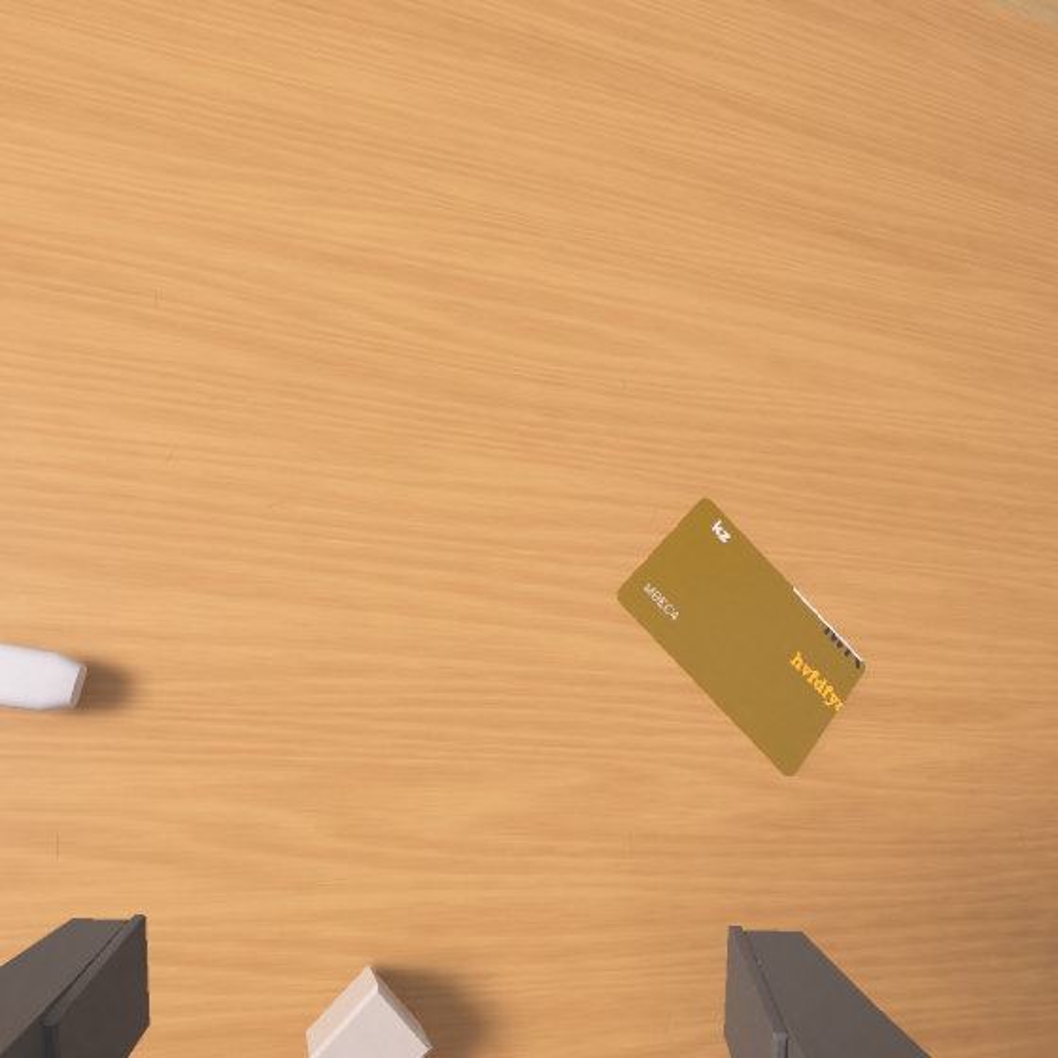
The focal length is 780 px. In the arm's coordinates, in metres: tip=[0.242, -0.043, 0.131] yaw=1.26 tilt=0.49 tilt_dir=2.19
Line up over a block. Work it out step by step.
Block: pixel (367, 1024)
Spot straight below the gripper: (339, 845)
Gap right in the picture ≈ 0.008 m
Gap up in the picture ≈ -0.038 m
Picture right, in the arm's axes = (cos(yaw), sin(yaw)) = (cos(1.26), sin(1.26)) = (0.306, 0.952)
Picture up, in the arm's axes = (-sin(yaw), cos(yaw)) = (-0.952, 0.306)
Move = gap right × picture right + gap up × picture up = 0.008 × (0.306, 0.952) + (-0.038) × (-0.952, 0.306) = (0.039, -0.004) m
New position = tip + move = (0.242, -0.043) + (0.039, -0.004) = (0.281, -0.047) m
Length of the move = √(0.039² + (-0.004)²) = 0.039 m
Lined up already (within 0.02 m)? 0.039 ≥ 0.02, so no
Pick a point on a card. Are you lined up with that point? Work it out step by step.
Card: pixel (743, 635)
Spot straight below the gripper: (339, 845)
Gap right in the picture ≈ 0.131 m
Gap up in the picture ≈ 0.065 m
Picture right, in the arm's axes = (cos(yaw), sin(yaw)) = (cos(1.26), sin(1.26)) = (0.306, 0.952)
Picture up, in the arm's axes = (-sin(yaw), cos(yaw)) = (-0.952, 0.306)
Move = gap right × picture right + gap up × picture up = 0.131 × (0.306, 0.952) + 0.065 × (-0.952, 0.306) = (-0.022, 0.145) m
New position = tip + move = (0.242, -0.043) + (-0.022, 0.145) = (0.220, 0.102) m
Length of the move = √((-0.022)² + 0.145²) = 0.147 m
Lined up (within 0.02 m)? 0.147 ≥ 0.02, so no
